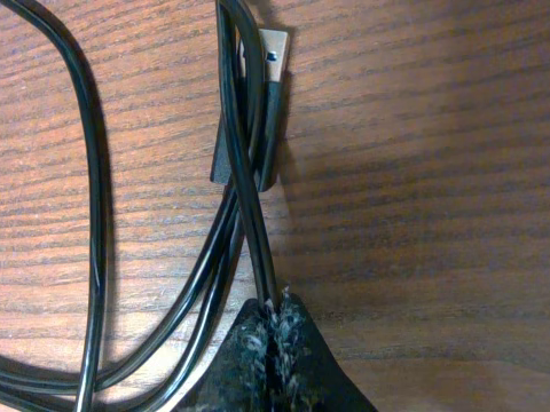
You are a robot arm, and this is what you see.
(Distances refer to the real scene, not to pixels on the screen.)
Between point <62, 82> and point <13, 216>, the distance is 5cm.
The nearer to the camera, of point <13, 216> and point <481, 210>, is point <481, 210>.
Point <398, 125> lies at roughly 9cm from the camera.
